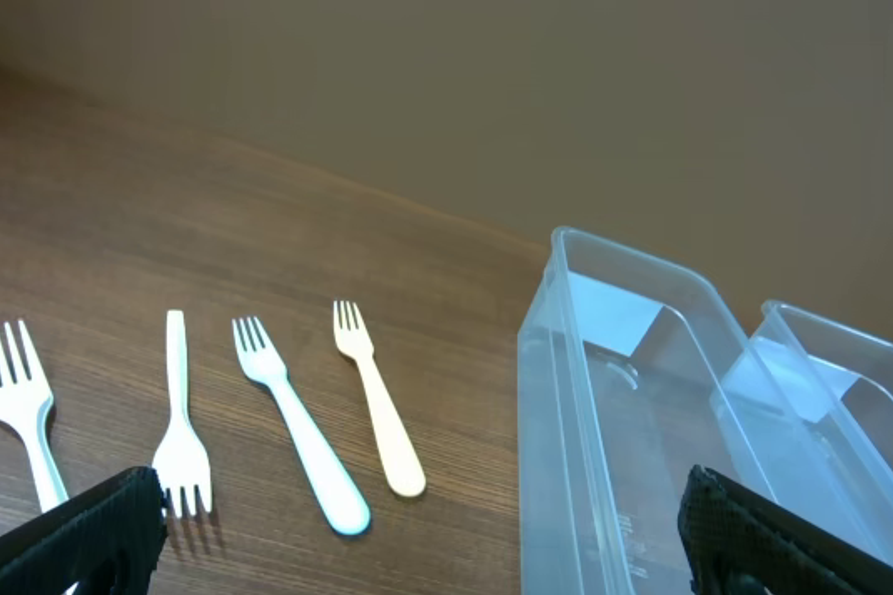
Relative to where the gripper currently aims, the white fork @ x=344, y=507 lies 4 centimetres left and 14 centimetres down.
To be level with the white fork @ x=344, y=507, the gripper must still advance 13 centimetres.
